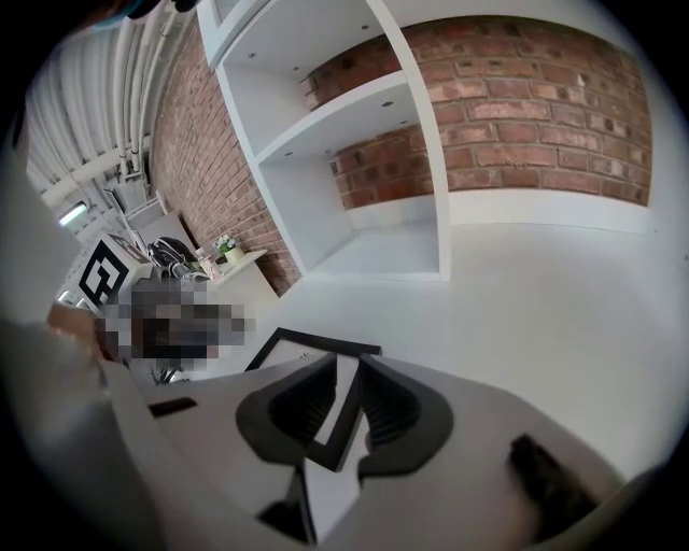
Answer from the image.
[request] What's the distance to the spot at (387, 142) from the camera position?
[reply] 377 millimetres.
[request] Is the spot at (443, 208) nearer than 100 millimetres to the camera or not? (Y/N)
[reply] N.
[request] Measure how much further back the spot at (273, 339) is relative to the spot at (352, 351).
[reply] 46 millimetres.
